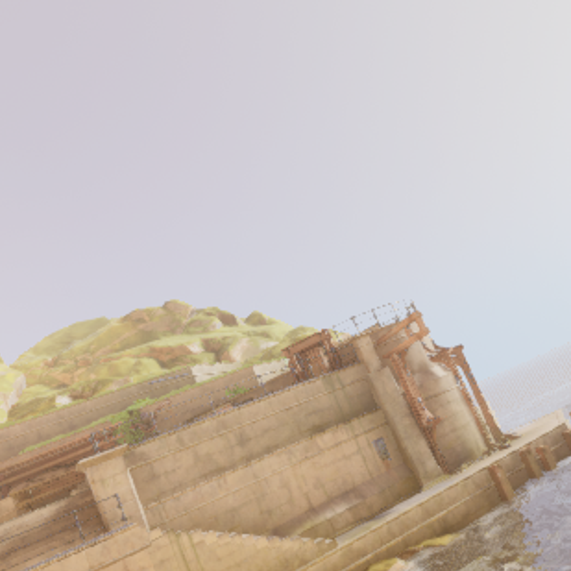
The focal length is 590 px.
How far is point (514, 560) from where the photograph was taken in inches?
630

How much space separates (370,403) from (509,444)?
6636 mm

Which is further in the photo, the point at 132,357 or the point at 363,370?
the point at 132,357

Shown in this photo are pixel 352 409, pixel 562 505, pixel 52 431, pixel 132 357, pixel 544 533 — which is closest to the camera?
pixel 544 533

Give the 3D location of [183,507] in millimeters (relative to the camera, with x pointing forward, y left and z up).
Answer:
(20852, 3352, -7795)

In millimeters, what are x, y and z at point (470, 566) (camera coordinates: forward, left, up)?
(16672, -5604, -8563)

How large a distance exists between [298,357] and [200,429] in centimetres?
641

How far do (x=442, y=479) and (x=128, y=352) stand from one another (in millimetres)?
24147

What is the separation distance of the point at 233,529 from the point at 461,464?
385 inches

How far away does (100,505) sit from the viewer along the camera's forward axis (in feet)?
65.0

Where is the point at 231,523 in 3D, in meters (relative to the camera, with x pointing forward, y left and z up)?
(21.04, 1.76, -8.56)

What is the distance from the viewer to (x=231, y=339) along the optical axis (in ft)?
133

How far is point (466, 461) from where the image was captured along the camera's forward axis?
24.3 m

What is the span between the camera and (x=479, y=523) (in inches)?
812

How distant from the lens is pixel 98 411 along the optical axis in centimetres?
3065

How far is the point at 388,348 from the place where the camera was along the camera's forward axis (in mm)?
25948

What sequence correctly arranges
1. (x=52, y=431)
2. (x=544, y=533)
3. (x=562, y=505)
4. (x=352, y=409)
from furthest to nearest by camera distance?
(x=52, y=431) → (x=352, y=409) → (x=562, y=505) → (x=544, y=533)

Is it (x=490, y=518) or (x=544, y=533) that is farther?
(x=490, y=518)

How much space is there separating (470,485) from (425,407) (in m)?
4.03

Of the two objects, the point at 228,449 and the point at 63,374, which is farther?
the point at 63,374

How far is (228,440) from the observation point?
2238 centimetres

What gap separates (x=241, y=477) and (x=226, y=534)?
348cm

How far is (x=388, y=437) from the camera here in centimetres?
2405
